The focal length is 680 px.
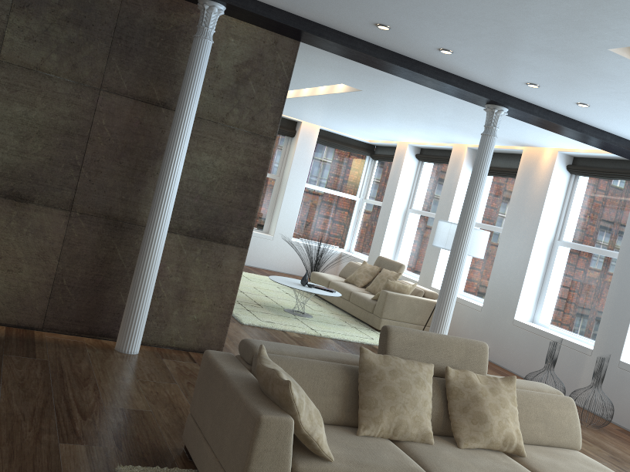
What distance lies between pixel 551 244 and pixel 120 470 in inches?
286

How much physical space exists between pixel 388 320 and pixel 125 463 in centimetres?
626

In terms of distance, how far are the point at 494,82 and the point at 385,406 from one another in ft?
11.6

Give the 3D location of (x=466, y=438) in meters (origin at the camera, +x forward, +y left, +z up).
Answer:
(3.97, -0.88, -1.17)

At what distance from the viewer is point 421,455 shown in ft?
12.1

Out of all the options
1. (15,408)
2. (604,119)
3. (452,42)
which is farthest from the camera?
(604,119)

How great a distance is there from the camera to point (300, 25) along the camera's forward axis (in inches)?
220

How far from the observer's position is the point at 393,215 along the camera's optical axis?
12731 mm

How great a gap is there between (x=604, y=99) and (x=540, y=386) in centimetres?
256

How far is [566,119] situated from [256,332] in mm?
3928

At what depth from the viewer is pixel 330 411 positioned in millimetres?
3776

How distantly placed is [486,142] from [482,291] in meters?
4.26

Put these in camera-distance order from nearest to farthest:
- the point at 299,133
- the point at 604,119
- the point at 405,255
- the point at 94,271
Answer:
the point at 94,271 < the point at 604,119 < the point at 405,255 < the point at 299,133

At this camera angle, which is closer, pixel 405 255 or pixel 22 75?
pixel 22 75

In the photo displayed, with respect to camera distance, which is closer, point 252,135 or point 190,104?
point 190,104

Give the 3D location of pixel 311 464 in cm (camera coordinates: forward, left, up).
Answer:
(320, 2, -106)

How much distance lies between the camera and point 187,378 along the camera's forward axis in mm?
5292

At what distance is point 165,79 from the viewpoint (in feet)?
18.5

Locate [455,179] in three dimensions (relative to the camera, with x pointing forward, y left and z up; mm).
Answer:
(11057, -2283, 920)

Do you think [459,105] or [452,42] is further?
[459,105]

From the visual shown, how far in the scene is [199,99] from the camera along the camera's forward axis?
5774 mm

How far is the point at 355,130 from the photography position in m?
12.6

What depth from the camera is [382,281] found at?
34.3 ft
